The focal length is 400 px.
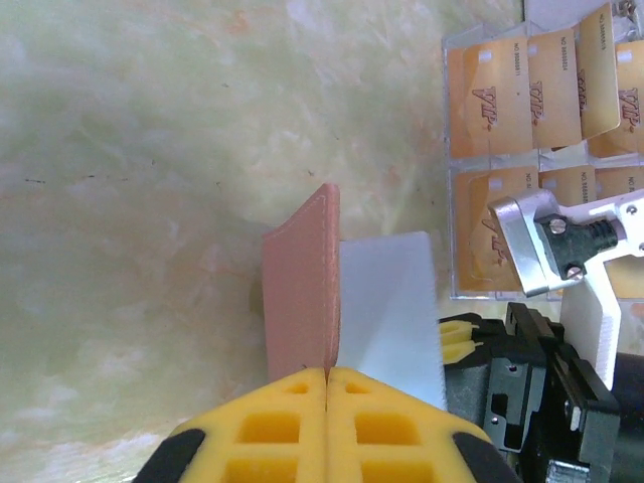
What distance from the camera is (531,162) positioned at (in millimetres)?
270

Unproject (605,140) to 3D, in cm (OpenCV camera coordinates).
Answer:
(20.0, -7.1, 27.7)

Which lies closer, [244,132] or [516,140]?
[244,132]

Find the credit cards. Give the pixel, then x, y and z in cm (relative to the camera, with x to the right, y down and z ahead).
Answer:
(523,96), at (14.2, -10.2, 27.5)

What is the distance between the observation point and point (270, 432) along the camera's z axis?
73mm

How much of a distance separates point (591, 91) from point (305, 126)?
0.205 m

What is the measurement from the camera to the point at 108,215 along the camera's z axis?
0.148 metres

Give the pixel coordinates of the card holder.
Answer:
[297, 292]

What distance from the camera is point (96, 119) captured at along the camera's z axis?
0.148 metres

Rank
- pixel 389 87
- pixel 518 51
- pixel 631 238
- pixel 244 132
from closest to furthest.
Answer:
pixel 631 238, pixel 244 132, pixel 389 87, pixel 518 51

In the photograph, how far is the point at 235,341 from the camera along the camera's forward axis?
17.6 cm

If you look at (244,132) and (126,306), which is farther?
(244,132)

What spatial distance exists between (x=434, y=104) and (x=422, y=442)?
0.269m

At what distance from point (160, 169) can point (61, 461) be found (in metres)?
0.110

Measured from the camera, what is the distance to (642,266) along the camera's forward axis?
0.837 feet

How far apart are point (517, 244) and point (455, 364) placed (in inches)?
2.20

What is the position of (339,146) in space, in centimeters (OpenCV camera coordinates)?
(1.0, -5.4, 22.6)

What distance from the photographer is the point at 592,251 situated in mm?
147

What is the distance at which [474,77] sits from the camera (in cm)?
29.0
